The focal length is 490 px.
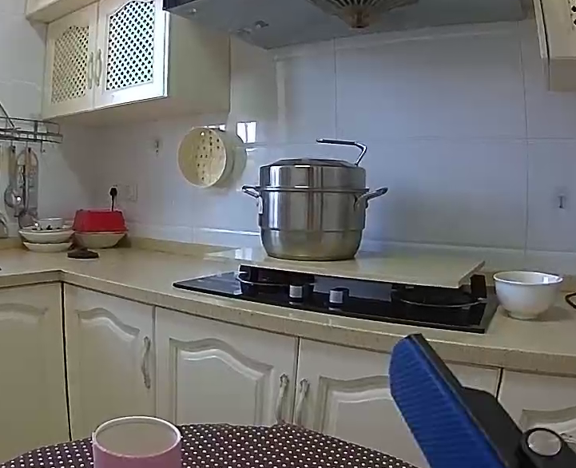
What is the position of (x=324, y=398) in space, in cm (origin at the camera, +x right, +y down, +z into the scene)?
(7.9, 31.6, 92.3)

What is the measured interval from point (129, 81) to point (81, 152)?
610mm

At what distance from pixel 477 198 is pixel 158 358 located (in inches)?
36.38

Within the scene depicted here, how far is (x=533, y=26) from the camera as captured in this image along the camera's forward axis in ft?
3.732

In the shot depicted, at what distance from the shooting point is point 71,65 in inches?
66.02

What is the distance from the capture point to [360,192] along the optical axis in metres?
1.173

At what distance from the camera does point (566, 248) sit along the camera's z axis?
1.157 metres

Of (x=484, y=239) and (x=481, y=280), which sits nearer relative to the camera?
(x=481, y=280)

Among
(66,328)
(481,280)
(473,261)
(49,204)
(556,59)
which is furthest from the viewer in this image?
(49,204)

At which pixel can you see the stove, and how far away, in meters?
(337, 299), 1.014 meters

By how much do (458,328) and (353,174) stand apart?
466 millimetres

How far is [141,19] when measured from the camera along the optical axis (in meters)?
1.461

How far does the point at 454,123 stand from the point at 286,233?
1.861 feet

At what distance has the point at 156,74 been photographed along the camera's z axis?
1440 millimetres

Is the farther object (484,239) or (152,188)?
(152,188)

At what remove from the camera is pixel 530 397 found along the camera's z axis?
72.5 cm

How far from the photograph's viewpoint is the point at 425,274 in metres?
1.020

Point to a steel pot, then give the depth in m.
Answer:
[308, 211], 1.154 m

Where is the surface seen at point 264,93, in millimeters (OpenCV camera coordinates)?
(-72, -466, 1605)
